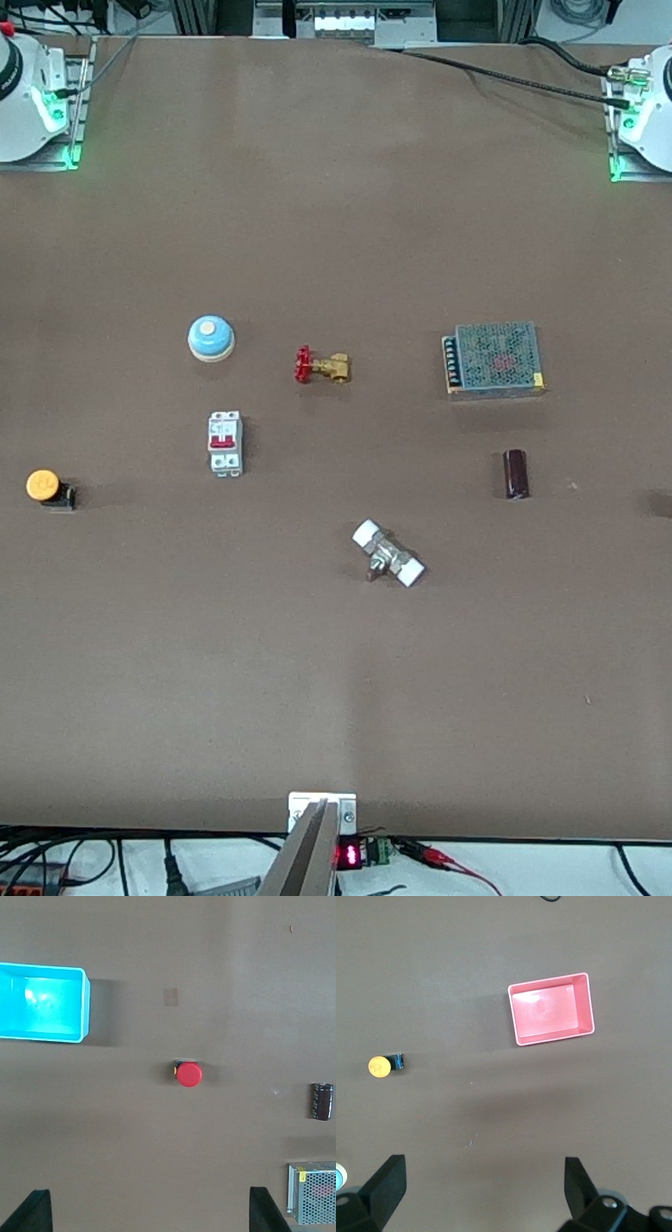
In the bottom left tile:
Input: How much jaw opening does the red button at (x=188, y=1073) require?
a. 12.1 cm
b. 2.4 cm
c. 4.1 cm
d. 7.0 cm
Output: c. 4.1 cm
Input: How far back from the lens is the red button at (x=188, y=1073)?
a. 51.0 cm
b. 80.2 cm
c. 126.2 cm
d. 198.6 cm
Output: a. 51.0 cm
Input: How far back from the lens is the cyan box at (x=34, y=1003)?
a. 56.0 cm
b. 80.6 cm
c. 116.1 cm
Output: a. 56.0 cm
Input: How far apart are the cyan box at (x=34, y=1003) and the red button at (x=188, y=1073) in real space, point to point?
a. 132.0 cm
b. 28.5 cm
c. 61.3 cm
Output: b. 28.5 cm
